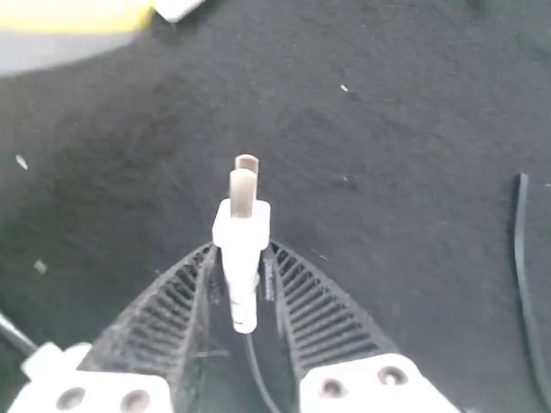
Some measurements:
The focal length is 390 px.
Depth reading at the plug located at (244, 215)? (in centimetres)
roughly 10.6 cm
What's the camera depth reading for the point at (211, 84)? (in centimetres)
roughly 17.0 cm
How far off is the point at (126, 220) from whoever took this picture? (in centimetres)
roughly 15.5 cm
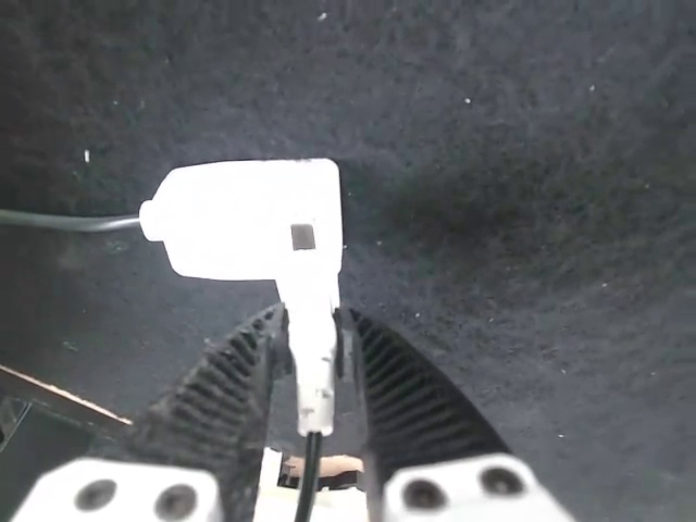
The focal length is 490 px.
Depth reading at the white two-prong plug located at (312, 364)? (in centimetres)
roughly 12.2 cm
What's the camera depth reading for the point at (393, 220)? (in centimetres)
roughly 14.3 cm
How far off is the white outlet socket located at (245, 218) from whoever took this picture? (in centimetres)
roughly 12.4 cm
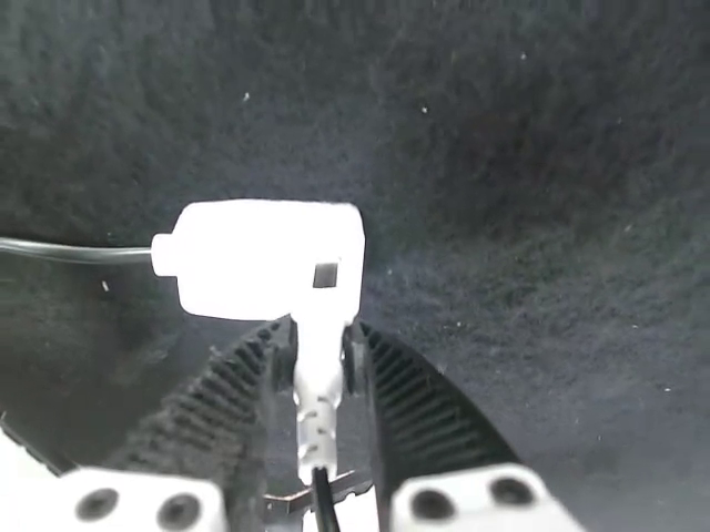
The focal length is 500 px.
Depth reading at the white two-prong plug located at (320, 381)? (in centimetres)
roughly 12.4 cm
What's the camera depth reading for the point at (325, 101)? (in centimetres)
roughly 11.2 cm
How far off is the white outlet block located at (267, 261) from whoever took this picture? (in centimetres)
roughly 13.3 cm
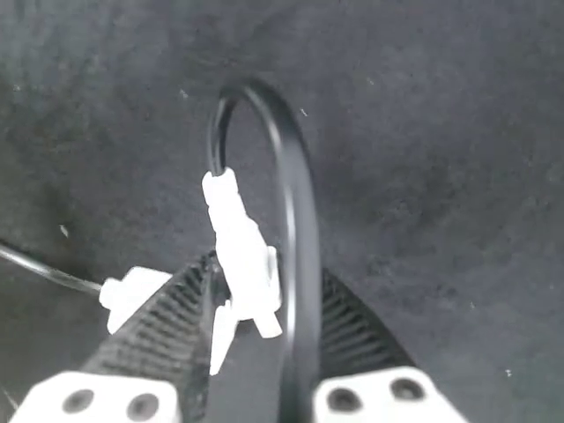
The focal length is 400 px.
Depth reading at the small white plug located at (240, 242)? (in centimetres)
roughly 12.2 cm
What's the camera depth reading for the point at (77, 126)? (in centimetres)
roughly 14.5 cm
How far off is the point at (494, 302) from whoever took this picture? (in centimetres)
roughly 16.6 cm
